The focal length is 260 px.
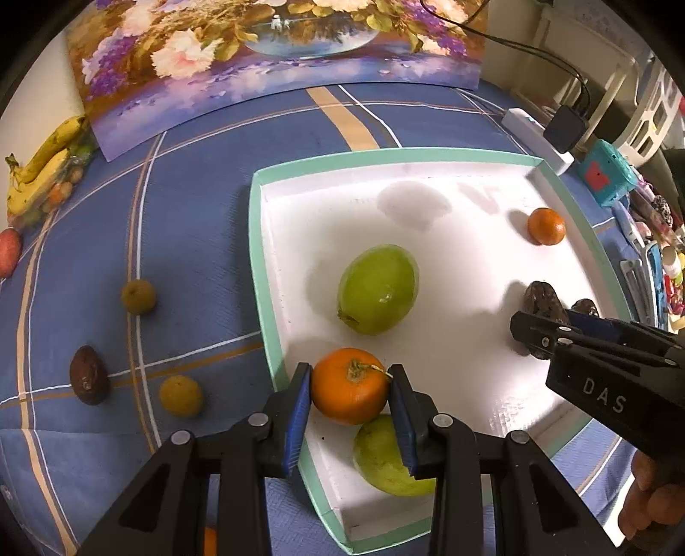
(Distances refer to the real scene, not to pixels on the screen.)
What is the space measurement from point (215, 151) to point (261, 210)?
11.4 cm

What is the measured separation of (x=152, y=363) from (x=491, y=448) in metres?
0.183

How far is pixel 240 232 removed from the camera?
166 mm

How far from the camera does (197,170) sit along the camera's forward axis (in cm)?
18.6

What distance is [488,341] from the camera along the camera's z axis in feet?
0.487

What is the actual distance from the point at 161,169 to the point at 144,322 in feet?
0.525

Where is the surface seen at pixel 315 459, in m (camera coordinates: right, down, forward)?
(-0.016, 0.081, 0.116)

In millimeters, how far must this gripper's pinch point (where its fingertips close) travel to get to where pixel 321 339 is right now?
23

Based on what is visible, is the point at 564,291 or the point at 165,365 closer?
the point at 165,365

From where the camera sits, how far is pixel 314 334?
14.4 cm

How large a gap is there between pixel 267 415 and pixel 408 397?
0.158ft

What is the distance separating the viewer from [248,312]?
0.488 feet

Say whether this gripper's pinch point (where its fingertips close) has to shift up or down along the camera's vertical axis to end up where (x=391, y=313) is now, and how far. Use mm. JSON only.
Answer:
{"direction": "up", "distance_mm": 29}

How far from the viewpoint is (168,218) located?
0.168 metres

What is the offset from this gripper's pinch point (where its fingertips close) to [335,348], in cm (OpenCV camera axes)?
(-0.6, -0.9, 1.1)

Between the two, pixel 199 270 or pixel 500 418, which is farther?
pixel 199 270

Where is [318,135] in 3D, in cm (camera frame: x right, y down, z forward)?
(-2.5, -14.8, 20.2)

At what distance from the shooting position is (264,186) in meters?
0.160

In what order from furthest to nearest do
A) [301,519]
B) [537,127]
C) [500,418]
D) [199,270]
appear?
[537,127] > [199,270] > [500,418] > [301,519]

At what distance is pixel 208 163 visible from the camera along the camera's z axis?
19.0 centimetres

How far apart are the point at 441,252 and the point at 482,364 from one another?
79mm

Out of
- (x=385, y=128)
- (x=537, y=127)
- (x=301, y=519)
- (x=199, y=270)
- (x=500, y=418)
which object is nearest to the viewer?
(x=301, y=519)

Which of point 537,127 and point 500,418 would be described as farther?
point 537,127

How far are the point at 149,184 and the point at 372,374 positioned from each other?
256 mm

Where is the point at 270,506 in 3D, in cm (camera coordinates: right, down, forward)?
(-4.2, 11.5, 10.9)

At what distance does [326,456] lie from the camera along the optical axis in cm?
12.2

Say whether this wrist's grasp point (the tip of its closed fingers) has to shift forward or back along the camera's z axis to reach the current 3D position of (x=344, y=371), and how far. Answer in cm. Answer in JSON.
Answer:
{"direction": "back", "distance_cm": 3.0}
